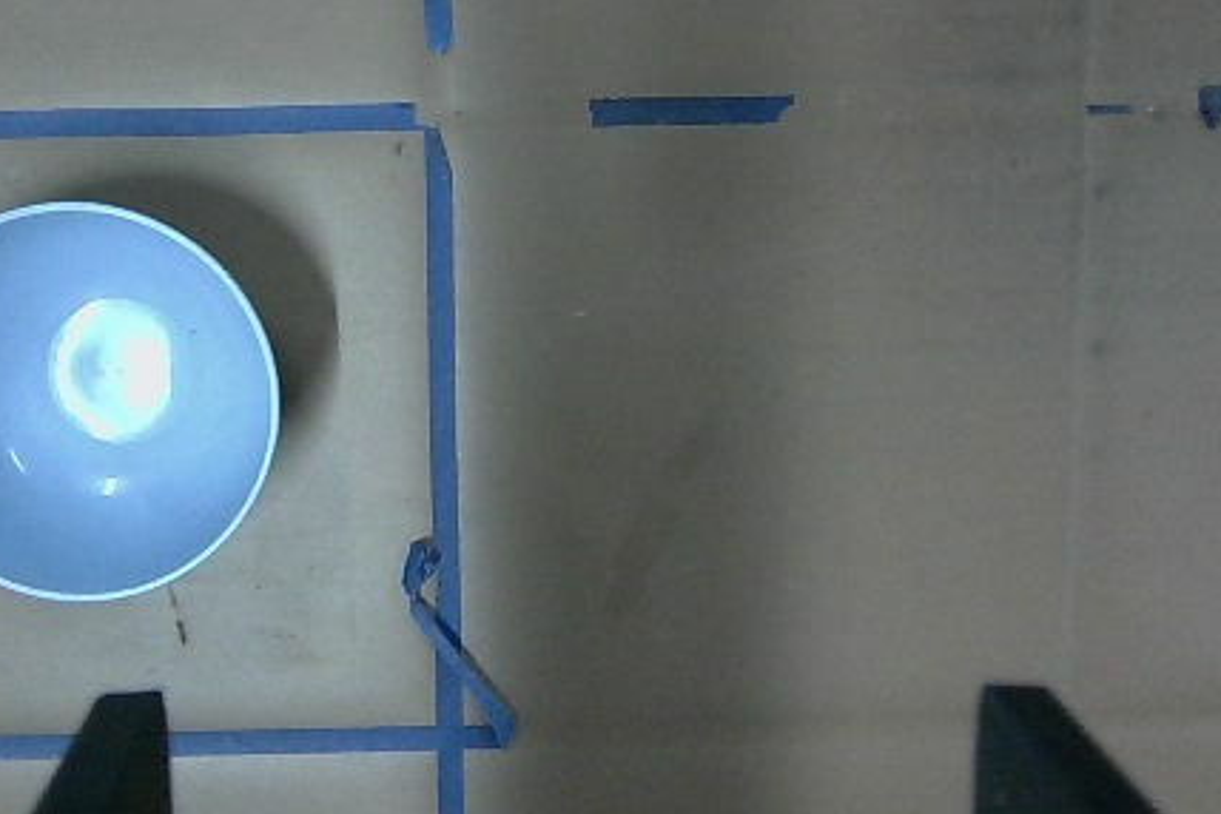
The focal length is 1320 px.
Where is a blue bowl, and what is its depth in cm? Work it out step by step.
Pixel: (75, 365)
Opposite edges: (76, 203), (76, 599)
Apparent size = 599 - 203 = 396 px
True size ≈ 13.8 cm
Distance = focal length × true size / apparent size = 1320 × 13.8 / 396 = 46.0 cm
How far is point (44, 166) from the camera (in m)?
0.487
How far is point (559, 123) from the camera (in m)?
0.483
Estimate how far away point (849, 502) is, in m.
0.499
